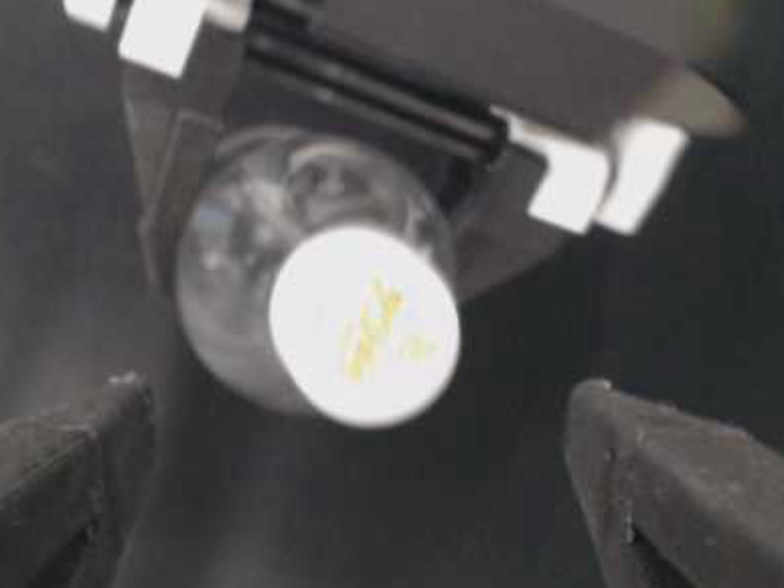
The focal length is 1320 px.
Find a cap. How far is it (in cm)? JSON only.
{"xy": [363, 309], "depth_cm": 22.6}
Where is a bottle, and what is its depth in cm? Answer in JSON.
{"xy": [312, 258], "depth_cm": 22.6}
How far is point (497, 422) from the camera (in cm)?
44.1
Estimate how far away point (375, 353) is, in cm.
22.8
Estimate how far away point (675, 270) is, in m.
0.439
